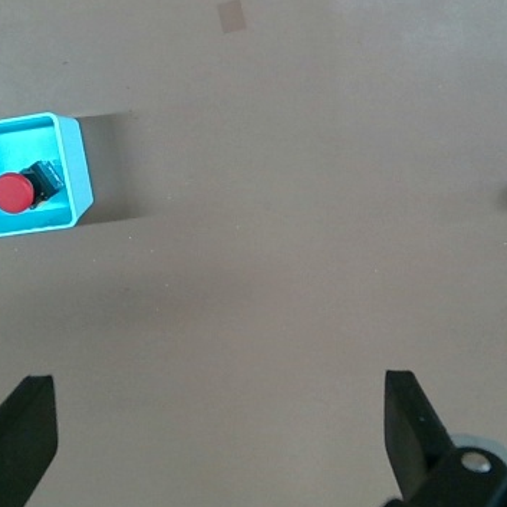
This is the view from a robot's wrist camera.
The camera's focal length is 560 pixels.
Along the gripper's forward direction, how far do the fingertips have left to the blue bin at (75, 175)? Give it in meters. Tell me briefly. The axial distance from the jaws to the blue bin at (75, 175) is 0.379 m.
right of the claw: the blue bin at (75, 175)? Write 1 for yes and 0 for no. 0
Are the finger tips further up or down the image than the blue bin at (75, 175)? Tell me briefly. In the image, the finger tips appear further down.
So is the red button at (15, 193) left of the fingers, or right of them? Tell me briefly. In this image, the red button at (15, 193) sits on the gripper's left.
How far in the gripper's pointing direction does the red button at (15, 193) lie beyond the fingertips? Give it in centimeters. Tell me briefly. The approach-axis offset between the TCP and the red button at (15, 193) is 34.6 cm.
